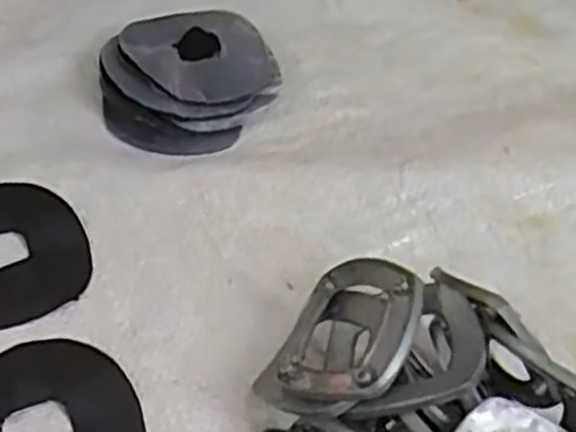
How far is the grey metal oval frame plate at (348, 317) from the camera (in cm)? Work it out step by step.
Endpoints: (393, 262), (297, 414)
Physical size ≈ 7.2 cm
Apparent size = √((393 - 297)² + (414 - 262)²) = 180 px
Focal length ≈ 800 px
Depth = focal length × physical size / apparent size = 800 × 7.2 / 180 = 32.0 cm
